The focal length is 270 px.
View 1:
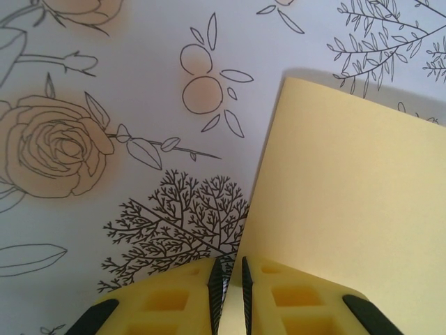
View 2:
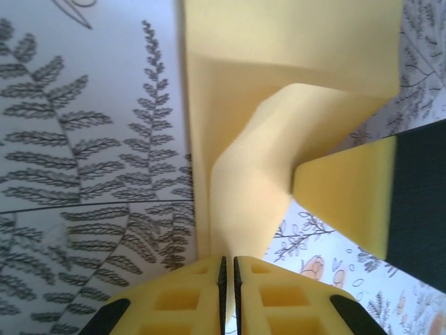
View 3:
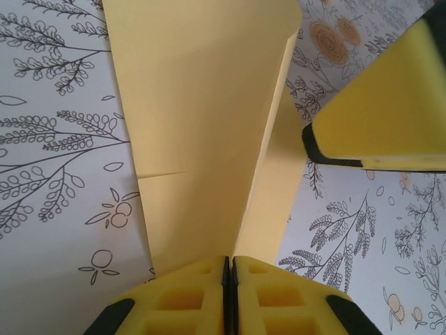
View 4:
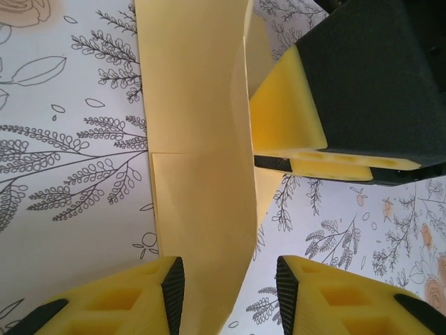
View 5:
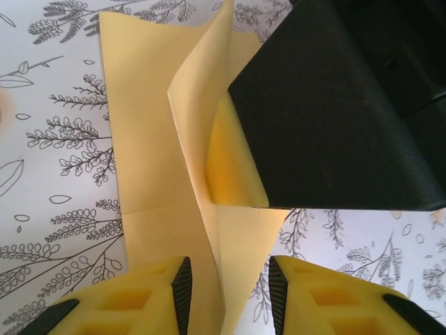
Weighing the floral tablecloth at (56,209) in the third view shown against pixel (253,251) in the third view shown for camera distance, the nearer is the floral tablecloth at (56,209) in the third view shown.
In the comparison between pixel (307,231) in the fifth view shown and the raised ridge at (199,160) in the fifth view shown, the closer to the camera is the raised ridge at (199,160) in the fifth view shown.
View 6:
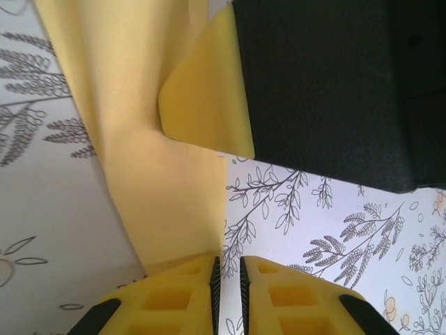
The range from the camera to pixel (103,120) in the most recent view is 80 millimeters.
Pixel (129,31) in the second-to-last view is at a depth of 138 millimeters.
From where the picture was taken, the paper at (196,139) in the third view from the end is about 116 millimeters away.
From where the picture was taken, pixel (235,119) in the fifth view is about 76 millimeters away.
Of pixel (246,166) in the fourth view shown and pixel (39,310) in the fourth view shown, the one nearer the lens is pixel (39,310) in the fourth view shown.
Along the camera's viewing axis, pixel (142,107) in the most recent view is 86 millimeters out.
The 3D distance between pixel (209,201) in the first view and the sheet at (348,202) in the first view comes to 59 millimeters.
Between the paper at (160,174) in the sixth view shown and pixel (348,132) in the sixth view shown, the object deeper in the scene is the paper at (160,174) in the sixth view shown.
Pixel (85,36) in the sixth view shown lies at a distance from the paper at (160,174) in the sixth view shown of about 47 millimeters.
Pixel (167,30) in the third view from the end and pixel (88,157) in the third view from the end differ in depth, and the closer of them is pixel (88,157) in the third view from the end.
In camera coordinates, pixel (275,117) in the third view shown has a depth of 142 millimeters.
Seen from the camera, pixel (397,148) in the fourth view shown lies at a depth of 75 millimeters.
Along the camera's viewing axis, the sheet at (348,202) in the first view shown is 109 millimeters out.
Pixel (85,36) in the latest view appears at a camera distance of 79 millimeters.
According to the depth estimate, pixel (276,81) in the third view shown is 148 millimeters from the camera.
